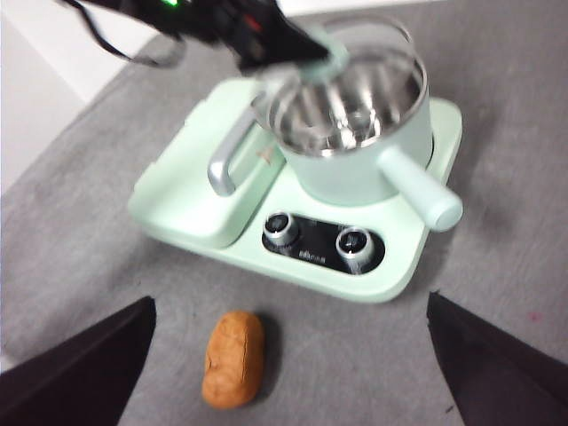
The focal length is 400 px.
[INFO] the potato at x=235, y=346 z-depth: 14.8 inches.
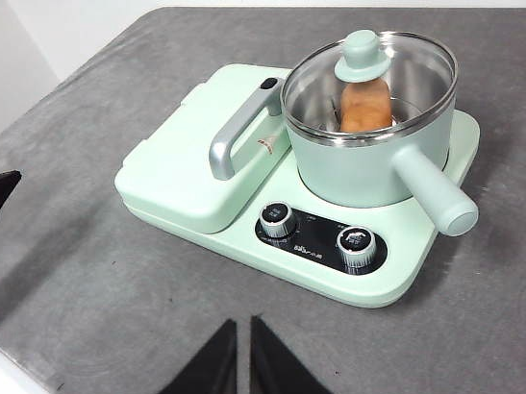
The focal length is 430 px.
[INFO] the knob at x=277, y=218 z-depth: 16.5 inches.
